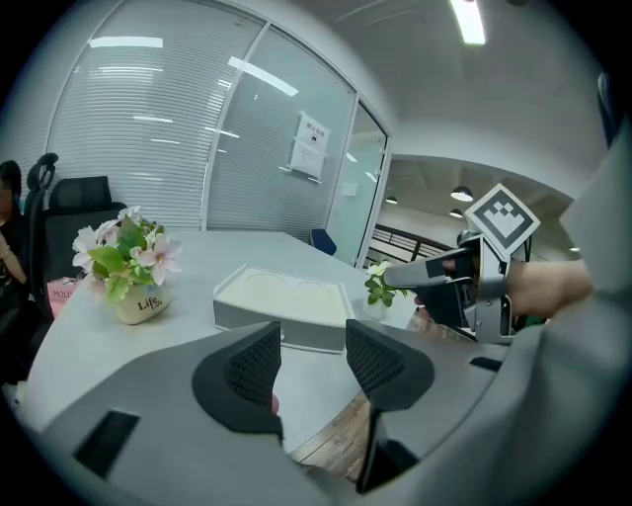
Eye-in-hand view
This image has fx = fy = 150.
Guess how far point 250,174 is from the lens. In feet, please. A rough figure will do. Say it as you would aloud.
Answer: three feet
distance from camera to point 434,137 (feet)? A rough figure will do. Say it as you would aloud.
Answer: five feet
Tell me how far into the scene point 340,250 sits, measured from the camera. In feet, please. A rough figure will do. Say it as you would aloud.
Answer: seven feet
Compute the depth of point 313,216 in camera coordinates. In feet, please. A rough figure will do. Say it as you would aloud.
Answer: five feet
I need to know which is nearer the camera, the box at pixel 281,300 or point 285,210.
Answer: the box at pixel 281,300
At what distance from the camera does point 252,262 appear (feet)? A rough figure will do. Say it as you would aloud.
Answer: two feet
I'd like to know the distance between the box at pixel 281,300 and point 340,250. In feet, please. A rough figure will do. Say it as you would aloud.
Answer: six feet
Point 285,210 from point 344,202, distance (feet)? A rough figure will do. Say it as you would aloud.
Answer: three feet
